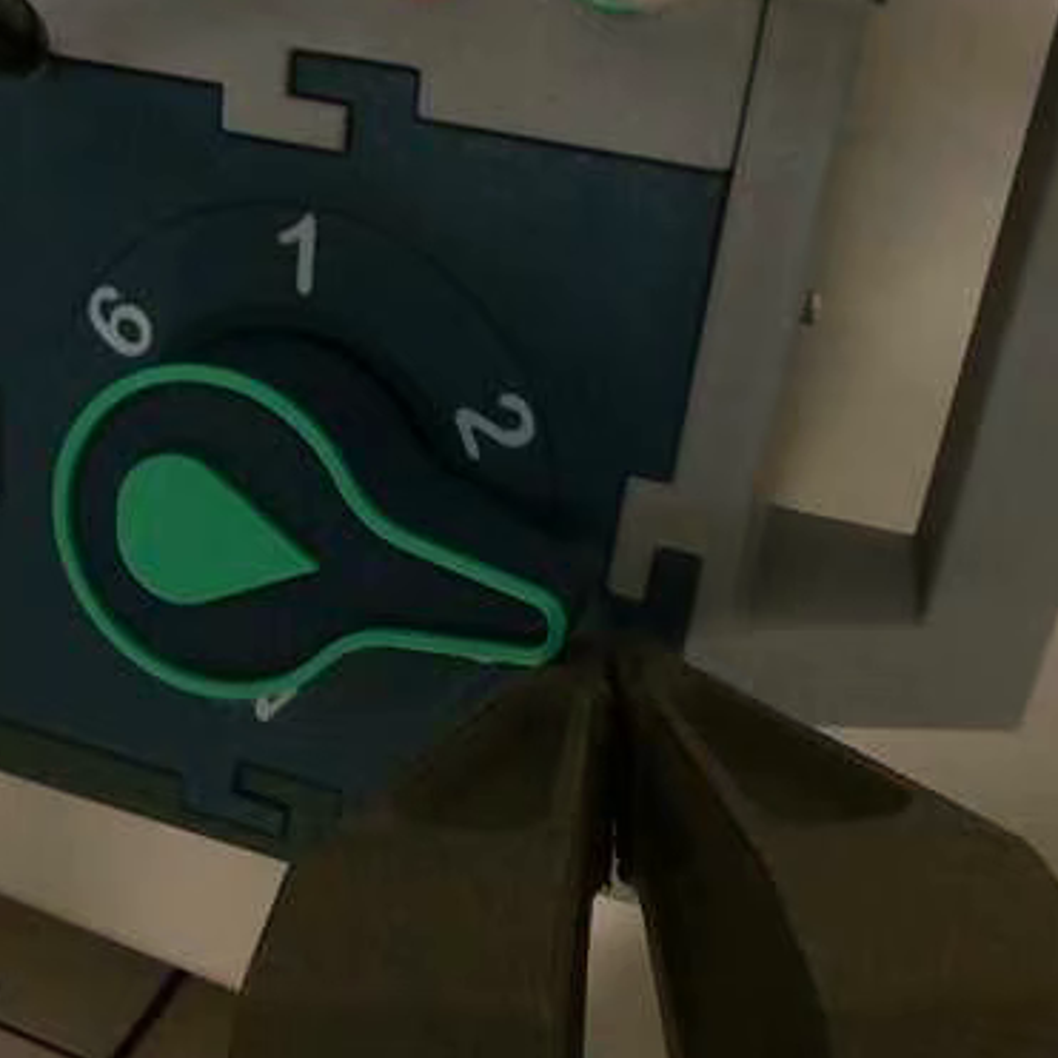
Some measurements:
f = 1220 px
Input: How broad is the knob?
Output: About 2.0 in.
